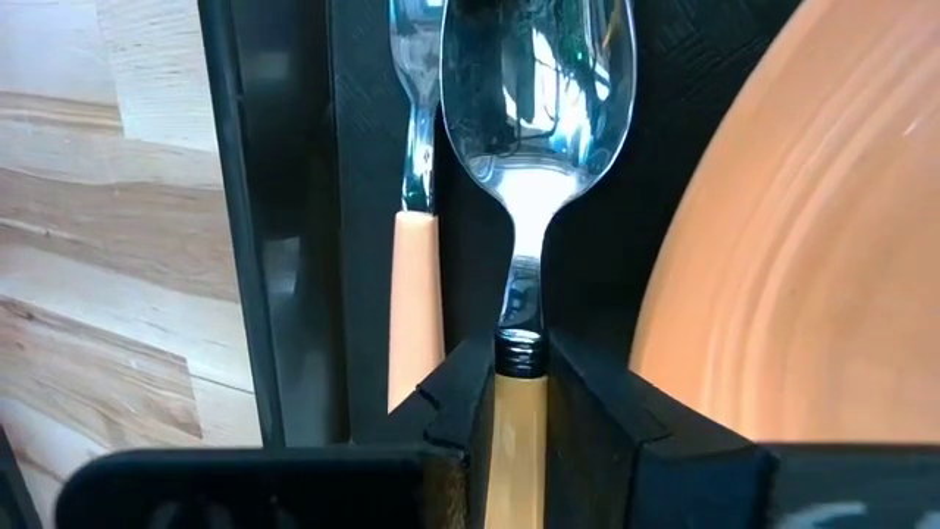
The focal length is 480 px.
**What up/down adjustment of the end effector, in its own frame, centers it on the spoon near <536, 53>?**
up: 0.06 m

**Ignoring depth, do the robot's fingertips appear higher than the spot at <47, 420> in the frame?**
yes

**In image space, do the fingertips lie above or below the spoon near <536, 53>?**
below

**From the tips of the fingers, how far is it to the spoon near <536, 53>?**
0.06 m

